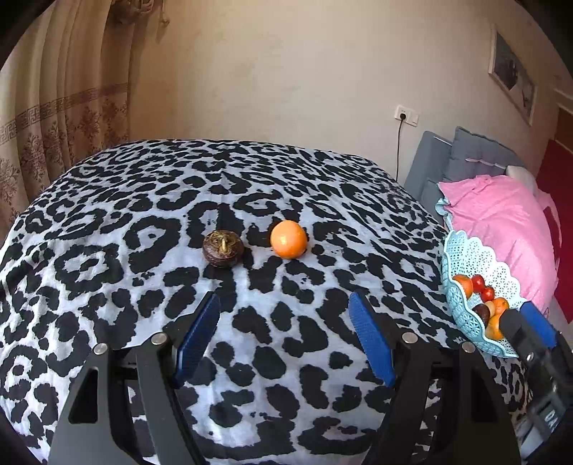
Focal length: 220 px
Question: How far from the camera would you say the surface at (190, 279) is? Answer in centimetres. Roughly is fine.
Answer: Approximately 19 cm

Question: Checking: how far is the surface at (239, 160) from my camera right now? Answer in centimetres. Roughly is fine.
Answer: Approximately 39 cm

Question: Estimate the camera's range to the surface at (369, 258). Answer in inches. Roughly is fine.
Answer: Approximately 10 in

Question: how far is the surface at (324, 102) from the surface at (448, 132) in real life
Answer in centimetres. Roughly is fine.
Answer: Approximately 93 cm

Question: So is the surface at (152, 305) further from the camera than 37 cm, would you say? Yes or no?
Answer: No

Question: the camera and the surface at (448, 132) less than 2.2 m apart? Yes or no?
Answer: Yes

